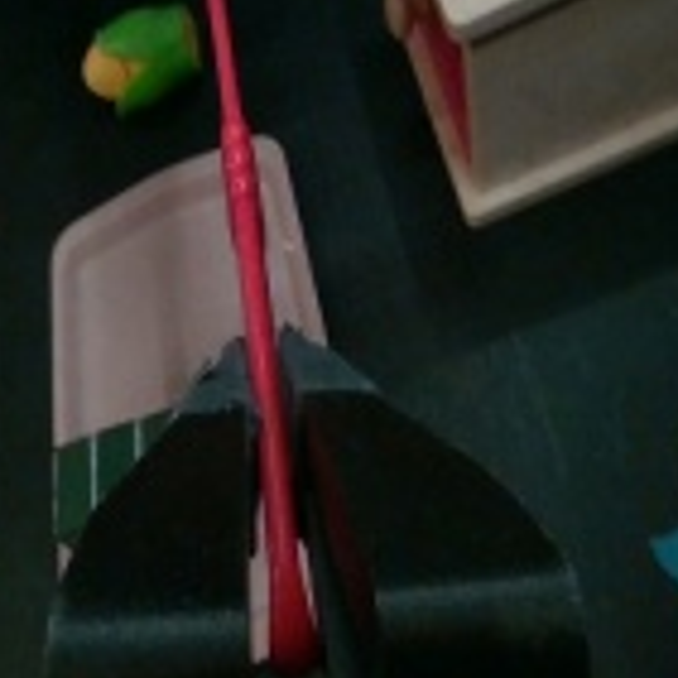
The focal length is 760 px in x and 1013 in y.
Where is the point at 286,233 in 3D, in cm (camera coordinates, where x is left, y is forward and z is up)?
(3.2, 44.4, 4.7)

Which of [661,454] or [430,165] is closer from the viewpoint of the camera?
[661,454]

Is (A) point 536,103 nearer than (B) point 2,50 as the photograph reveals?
Yes

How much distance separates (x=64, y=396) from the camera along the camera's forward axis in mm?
430

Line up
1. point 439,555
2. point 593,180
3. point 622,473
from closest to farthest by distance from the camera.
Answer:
1. point 439,555
2. point 622,473
3. point 593,180

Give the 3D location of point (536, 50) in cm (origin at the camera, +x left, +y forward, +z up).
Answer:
(-9.2, 36.5, 10.2)

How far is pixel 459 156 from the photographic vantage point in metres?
0.433

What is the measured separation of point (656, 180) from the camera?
0.414 metres

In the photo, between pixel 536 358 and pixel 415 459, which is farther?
pixel 536 358

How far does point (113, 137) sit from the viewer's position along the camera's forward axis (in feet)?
1.694

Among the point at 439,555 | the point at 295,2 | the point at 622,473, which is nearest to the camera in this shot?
the point at 439,555

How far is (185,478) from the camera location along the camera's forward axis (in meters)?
0.089

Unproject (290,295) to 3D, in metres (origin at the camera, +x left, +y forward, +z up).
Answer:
(0.028, 0.425, 0.018)

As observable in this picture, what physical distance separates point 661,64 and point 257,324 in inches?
13.30

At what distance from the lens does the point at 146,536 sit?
3.06 inches

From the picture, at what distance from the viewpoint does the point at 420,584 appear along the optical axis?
7.5 cm

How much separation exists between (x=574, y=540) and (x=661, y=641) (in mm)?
43

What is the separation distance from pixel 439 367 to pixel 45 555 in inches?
8.70

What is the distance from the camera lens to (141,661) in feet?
0.232

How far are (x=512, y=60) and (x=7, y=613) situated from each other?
0.329 meters

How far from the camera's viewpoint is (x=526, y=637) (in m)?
0.076

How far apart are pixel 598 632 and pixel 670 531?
0.152ft

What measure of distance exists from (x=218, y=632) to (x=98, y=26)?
0.573 meters
